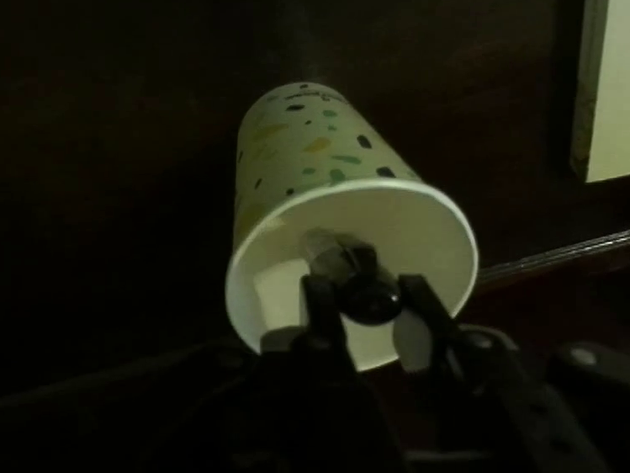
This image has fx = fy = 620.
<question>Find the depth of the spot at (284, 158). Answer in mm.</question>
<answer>218 mm</answer>
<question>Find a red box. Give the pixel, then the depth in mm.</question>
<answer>not found</answer>
